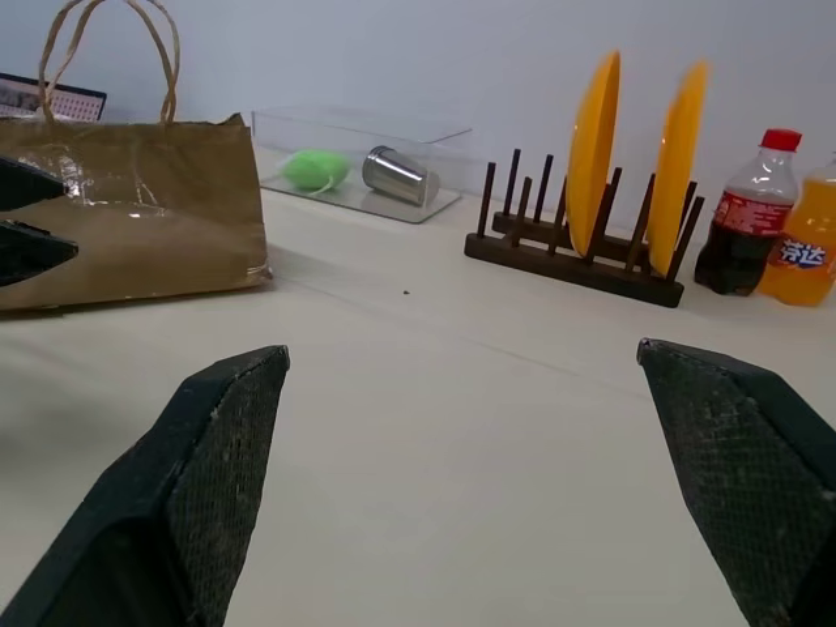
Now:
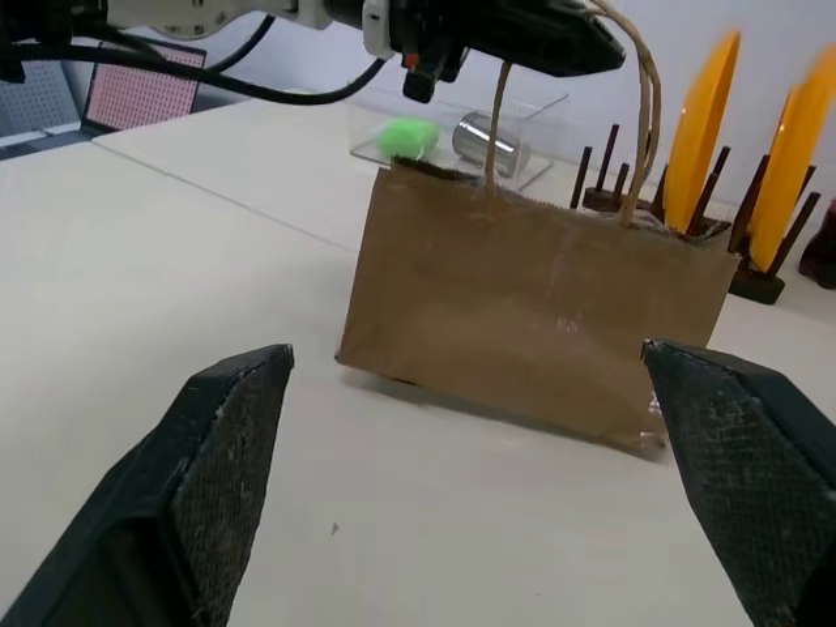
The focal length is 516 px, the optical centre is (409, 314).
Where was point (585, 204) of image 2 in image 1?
[494, 228]
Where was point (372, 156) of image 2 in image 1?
[281, 187]
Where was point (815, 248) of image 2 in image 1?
[706, 256]
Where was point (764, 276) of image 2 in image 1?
[664, 281]
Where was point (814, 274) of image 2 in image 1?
[708, 282]
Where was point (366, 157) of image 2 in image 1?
[274, 189]
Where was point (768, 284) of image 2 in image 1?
[669, 288]
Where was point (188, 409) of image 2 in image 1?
on the gripper
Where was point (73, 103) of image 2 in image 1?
out of view
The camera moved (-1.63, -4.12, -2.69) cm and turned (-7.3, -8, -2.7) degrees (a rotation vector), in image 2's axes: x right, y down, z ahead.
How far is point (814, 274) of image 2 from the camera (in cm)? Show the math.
Match in image 1: (708, 282)
Lens distortion: small
Corrected for the turn = (708, 282) rotated by (7.3, 8, 2.7) degrees = (822, 226)
Shift in y = 226 − 274 = -48 px
Pixels from centre = 226 − 314 = -88 px
Depth = (focal length × move down − pixels from centre × move ahead) ÷ shift = (516 × (-4.12) − (-88) × (-2.69)) ÷ (-48) = (-2125.92 − 236.72) ÷ (-48) = -2362.64 ÷ (-48) = 49.2 cm
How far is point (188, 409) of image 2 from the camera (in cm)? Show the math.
Match in image 1: it moves with the camera, so can't triangulate
Depth by eye ≈ 7.0 cm
